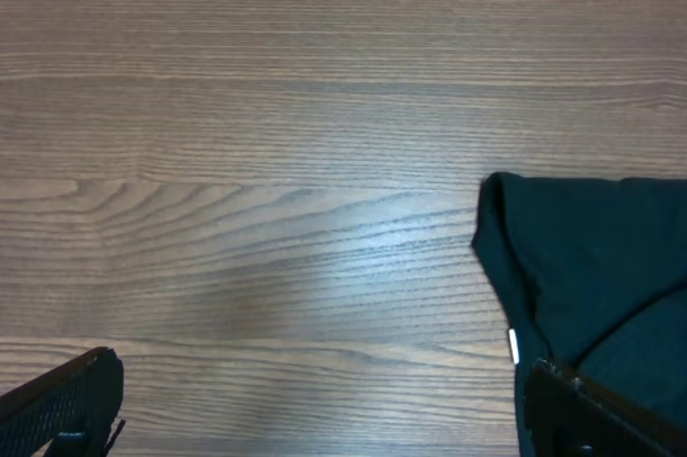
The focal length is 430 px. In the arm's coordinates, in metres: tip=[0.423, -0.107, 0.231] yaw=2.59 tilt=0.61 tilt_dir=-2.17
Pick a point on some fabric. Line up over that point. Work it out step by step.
Fabric: at (611, 255)
Where the gripper would land: (313, 313)
Gap right in the image ≈ 0.227 m
Gap up in the image ≈ 0.046 m
Image right, in the arm's axes = (cos(yaw), sin(yaw)) = (cos(2.59), sin(2.59)) = (-0.852, 0.524)
Image up, in the arm's axes = (-sin(yaw), cos(yaw)) = (-0.524, -0.852)
Move = gap right × image right + gap up × image up = 0.227 × (-0.852, 0.524) + 0.046 × (-0.524, -0.852) = (-0.218, 0.080) m
Target = tip + move = (0.423, -0.107) + (-0.218, 0.080) = (0.205, -0.027) m
Distance to move = √((-0.218)² + 0.080²) = 0.232 m
Lined up already (within 0.02 m)? 0.232 ≥ 0.02, so no
